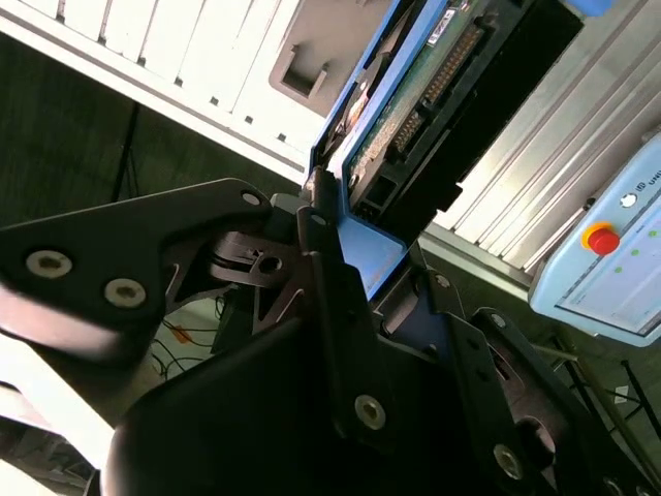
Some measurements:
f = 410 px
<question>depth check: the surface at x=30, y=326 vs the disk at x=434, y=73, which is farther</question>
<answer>the disk at x=434, y=73</answer>
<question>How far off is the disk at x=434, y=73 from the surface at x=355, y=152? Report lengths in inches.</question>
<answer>1.8 inches</answer>
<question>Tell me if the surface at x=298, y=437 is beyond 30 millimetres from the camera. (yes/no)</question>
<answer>yes</answer>
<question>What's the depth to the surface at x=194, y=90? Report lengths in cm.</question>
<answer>42.5 centimetres</answer>
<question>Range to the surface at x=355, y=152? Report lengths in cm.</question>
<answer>15.3 centimetres</answer>
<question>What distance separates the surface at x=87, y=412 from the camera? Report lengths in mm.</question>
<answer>62 millimetres</answer>
